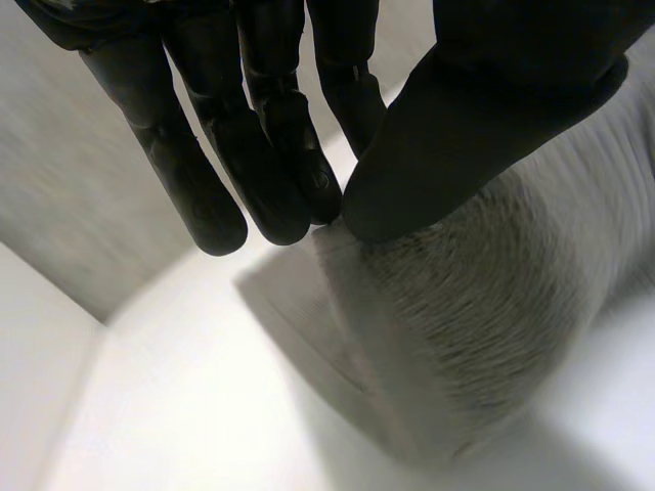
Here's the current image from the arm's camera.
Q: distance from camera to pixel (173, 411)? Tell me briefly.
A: Looks like 0.308 m.
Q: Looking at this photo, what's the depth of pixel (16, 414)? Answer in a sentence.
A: It's 0.388 m away.
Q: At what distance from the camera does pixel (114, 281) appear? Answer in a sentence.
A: The depth is 0.647 m.
